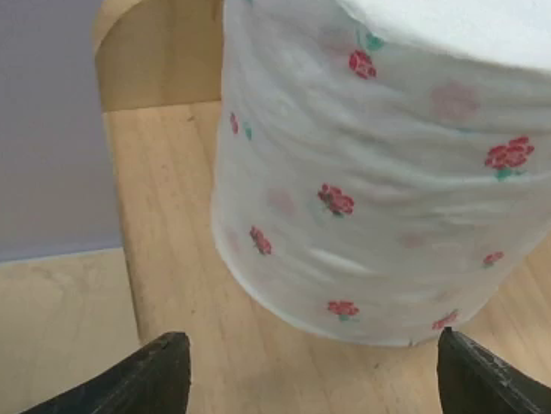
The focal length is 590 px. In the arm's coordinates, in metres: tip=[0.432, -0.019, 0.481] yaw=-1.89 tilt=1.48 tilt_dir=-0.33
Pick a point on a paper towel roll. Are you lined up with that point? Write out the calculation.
Paper towel roll: pixel (434, 80)
Where the gripper would land, going straight down: (293, 392)
Error right in the image ≈ 0.008 m
Error up in the image ≈ 0.011 m
Image right, in the arm's axes = (cos(yaw), sin(yaw)) = (cos(-1.89), sin(-1.89)) = (-0.314, -0.949)
Image up, in the arm's axes = (-sin(yaw), cos(yaw)) = (0.949, -0.314)
Move = error right · image right + error up · image up = 0.008 · (-0.314, -0.949) + 0.011 · (0.949, -0.314) = (0.008, -0.011) m
New position = tip + move = (0.432, -0.019) + (0.008, -0.011) = (0.440, -0.030) m
Length of the move = √(0.008² + (-0.011)²) = 0.014 m
Lined up (within 0.02 m)? 0.014 < 0.02, so yes
